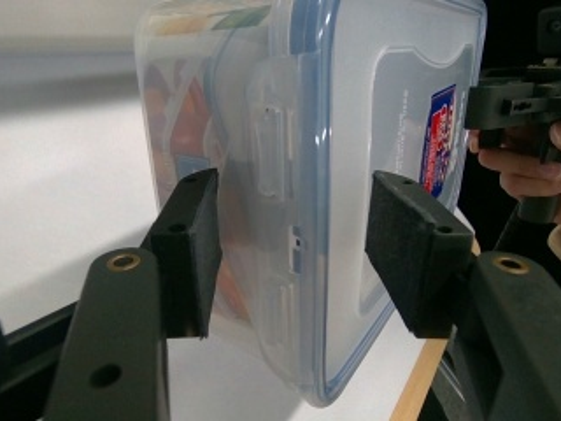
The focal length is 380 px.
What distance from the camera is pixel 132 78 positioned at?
0.259m

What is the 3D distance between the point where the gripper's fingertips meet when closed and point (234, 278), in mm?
42

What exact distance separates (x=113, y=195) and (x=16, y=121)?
60mm

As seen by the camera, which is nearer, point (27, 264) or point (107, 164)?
point (27, 264)

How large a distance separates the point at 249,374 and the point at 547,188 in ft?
0.800

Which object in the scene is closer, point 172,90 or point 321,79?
point 321,79

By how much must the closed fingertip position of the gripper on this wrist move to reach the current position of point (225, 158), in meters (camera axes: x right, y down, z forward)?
(-0.024, -0.018, 0.007)

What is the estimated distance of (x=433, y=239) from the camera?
0.080 metres

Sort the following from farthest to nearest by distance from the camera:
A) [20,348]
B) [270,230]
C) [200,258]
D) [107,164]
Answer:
[107,164] > [270,230] > [200,258] > [20,348]

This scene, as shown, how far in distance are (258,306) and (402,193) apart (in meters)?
0.062

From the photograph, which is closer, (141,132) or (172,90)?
(172,90)

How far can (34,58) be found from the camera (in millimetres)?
218

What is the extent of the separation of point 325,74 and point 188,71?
0.166 ft

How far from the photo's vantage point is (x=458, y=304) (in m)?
0.080

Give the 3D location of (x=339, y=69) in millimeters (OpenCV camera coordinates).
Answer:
(16, -38, 101)

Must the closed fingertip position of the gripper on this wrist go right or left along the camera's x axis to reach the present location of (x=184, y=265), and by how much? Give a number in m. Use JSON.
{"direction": "left", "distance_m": 0.027}

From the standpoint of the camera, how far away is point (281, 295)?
0.118m

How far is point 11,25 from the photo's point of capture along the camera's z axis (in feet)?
0.700

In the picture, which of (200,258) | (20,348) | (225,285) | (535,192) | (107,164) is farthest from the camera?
(535,192)

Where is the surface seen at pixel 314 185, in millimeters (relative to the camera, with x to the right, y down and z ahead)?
(9, -7, 100)

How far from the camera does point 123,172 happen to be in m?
0.215

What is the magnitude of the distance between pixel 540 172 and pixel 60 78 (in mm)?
320

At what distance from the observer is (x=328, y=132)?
9.8 cm

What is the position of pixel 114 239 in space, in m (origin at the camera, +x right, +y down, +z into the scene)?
(-0.085, 0.015, 0.192)

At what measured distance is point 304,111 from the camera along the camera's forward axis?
96 millimetres

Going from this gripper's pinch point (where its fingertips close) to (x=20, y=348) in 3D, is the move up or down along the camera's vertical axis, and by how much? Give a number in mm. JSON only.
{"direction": "down", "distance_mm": 22}

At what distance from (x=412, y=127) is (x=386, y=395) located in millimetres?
176
